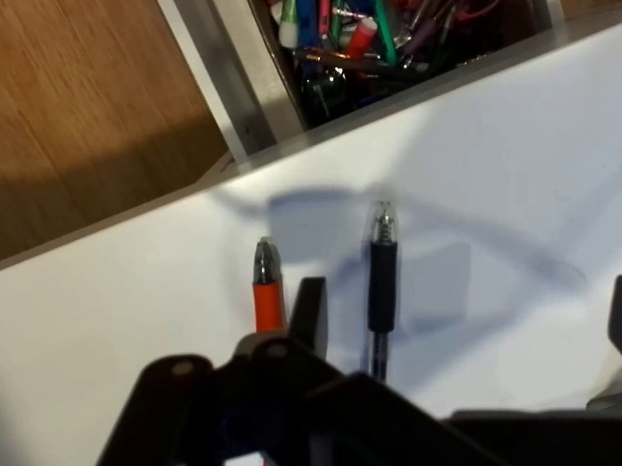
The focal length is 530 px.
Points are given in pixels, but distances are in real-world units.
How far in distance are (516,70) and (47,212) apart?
3.040 feet

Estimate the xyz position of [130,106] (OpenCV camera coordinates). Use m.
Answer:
(-0.291, -0.208, 0.906)

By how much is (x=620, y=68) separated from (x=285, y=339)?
0.169m

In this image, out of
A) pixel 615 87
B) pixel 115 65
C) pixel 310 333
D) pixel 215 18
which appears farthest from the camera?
pixel 115 65

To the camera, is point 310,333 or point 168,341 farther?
point 168,341

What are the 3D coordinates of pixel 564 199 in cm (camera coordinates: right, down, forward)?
(10.4, -1.4, 20.7)

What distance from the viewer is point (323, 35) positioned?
496 millimetres

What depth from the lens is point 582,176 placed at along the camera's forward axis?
0.205 metres

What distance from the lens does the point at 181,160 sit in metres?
0.929

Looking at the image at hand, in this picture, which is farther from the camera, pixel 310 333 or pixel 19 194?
pixel 19 194

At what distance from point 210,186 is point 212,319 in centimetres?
5.5

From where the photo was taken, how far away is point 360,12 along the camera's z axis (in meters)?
0.488

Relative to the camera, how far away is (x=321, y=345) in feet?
0.456

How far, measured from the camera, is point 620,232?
21.1 centimetres

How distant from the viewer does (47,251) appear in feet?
0.713

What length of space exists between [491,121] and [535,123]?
1.8cm

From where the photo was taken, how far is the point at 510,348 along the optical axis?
0.227m
